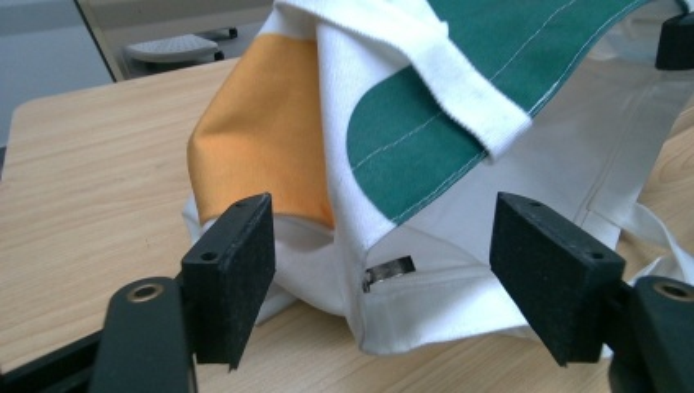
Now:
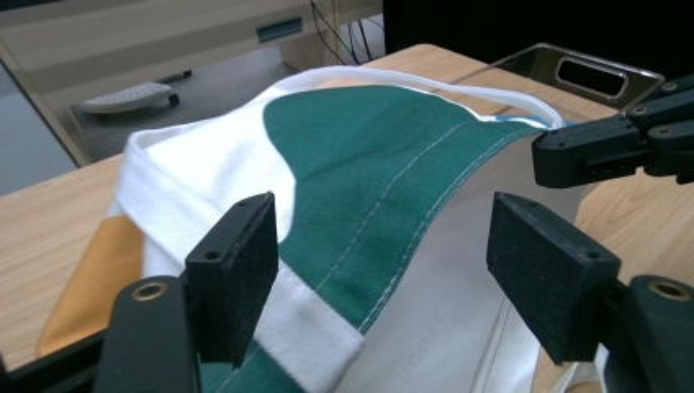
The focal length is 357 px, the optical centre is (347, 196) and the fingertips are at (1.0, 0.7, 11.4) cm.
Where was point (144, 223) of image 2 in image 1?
[325, 12]
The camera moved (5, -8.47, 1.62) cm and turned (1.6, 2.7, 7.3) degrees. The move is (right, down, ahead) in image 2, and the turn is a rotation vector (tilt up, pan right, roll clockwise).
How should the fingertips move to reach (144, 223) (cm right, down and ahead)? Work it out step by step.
Same point in image 1: (325, 12)
Lens distortion: small
Without the rotation = (325, 12) rotated by (-1.6, -2.7, -7.3) degrees = (286, 29)
Parallax in y = 29 − 223 = -194 px
Pixels from centre = 29 − 196 = -167 px
Depth = (focal length × move down − pixels from centre × move ahead) / parallax = (357 × (-8.47) − (-167) × 1.62) / (-194) = (-3023.79 − (-270.54)) / (-194) = -2753.25 / (-194) = 14.2 cm
Right of the camera = (x − centre x) × depth / focal length = (144 − 347) × 14.2 / 357 = -8.1 cm
Down from the camera = (y − centre y) × depth / focal length = (223 − 196) × 14.2 / 357 = 1.1 cm
From the fingertips = (right, down, depth) − fingertips = (-8.1, 1.1, 14.2) − (1.0, 0.7, 11.4) = (-9.1, 0.4, 2.8) cm
Would closing now pinch that exact spot? no
